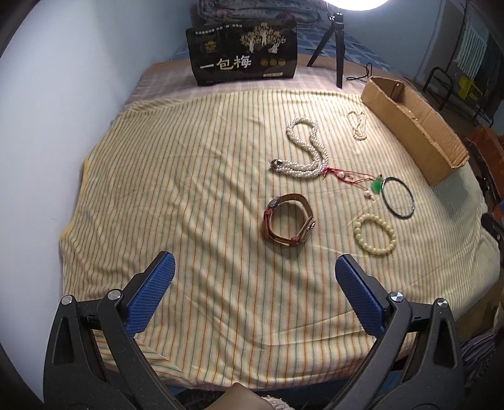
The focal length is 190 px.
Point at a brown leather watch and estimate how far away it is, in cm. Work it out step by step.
Location: (300, 238)
Edges: (265, 210), (314, 226)
Size in pixels = √((314 − 265)² + (226 − 210)²) = 52 px
Physical size ≈ 5.7 cm
Depth = focal length × physical size / size in pixels = 190 × 5.7 / 52 = 20.8 cm
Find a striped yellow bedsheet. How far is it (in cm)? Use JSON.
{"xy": [181, 178], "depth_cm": 25.5}
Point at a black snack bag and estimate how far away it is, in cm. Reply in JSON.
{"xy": [231, 50], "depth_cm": 32.4}
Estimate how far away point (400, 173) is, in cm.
25.7
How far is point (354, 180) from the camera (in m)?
0.251
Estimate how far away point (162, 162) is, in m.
0.268
